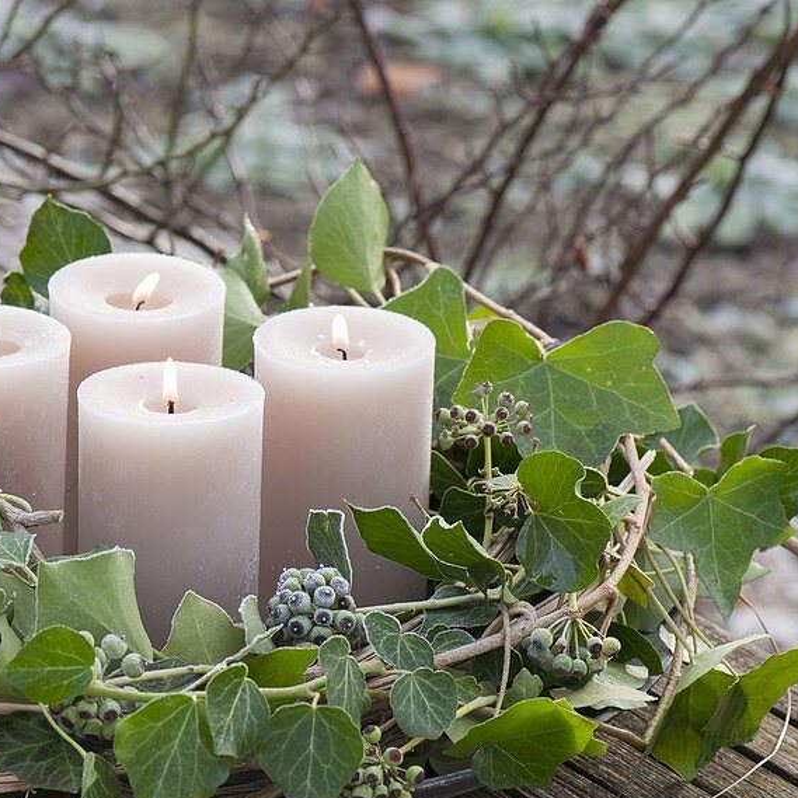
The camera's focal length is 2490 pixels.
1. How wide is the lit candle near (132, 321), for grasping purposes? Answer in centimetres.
7.6 cm
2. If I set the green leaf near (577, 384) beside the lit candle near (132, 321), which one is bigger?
the lit candle
